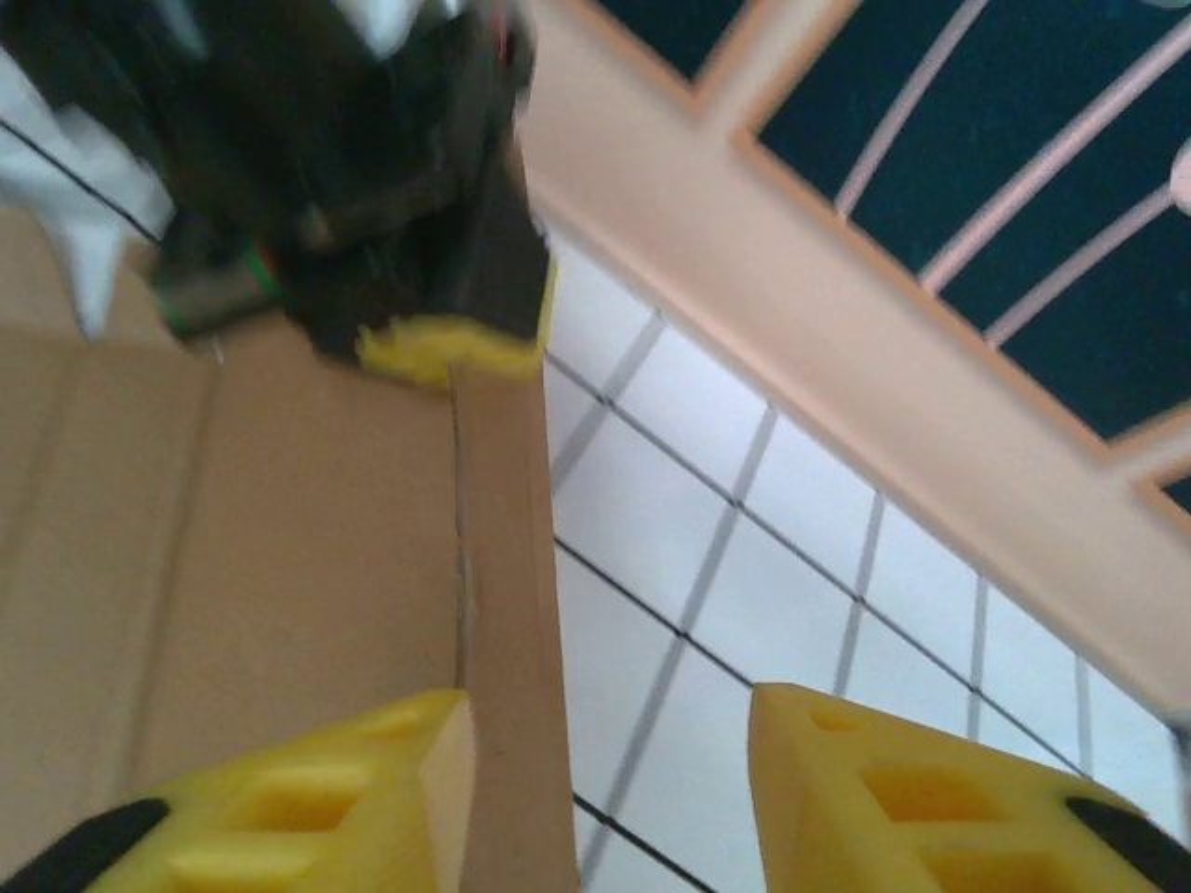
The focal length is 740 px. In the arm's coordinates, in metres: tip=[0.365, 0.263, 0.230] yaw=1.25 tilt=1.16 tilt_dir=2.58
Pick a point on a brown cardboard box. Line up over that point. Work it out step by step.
Brown cardboard box: pixel (257, 547)
Going straight down, the gripper lands at: (309, 890)
Error right in the picture ≈ -0.046 m
Error up in the picture ≈ 0.113 m
Picture right, in the arm's axes = (cos(yaw), sin(yaw)) = (cos(1.25), sin(1.25)) = (0.315, 0.949)
Picture up, in the arm's axes = (-sin(yaw), cos(yaw)) = (-0.949, 0.315)
Move = error right · picture right + error up · picture up = -0.046 · (0.315, 0.949) + 0.113 · (-0.949, 0.315) = (-0.122, -0.008) m
Goal = tip + move = (0.365, 0.263) + (-0.122, -0.008) = (0.243, 0.255) m
Distance to move = √((-0.122)² + (-0.008)²) = 0.122 m
Already lined up (within 0.02 m)? 0.122 ≥ 0.02, so no
